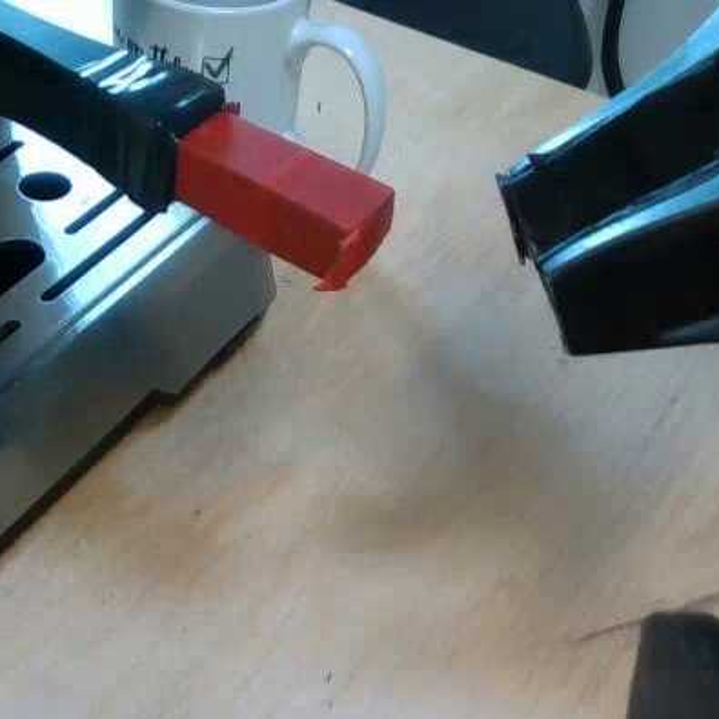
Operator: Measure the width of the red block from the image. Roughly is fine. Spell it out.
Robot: Twenty-five millimetres.
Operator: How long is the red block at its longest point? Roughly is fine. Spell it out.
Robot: Forty-eight millimetres.
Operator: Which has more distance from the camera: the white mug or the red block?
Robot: The white mug.
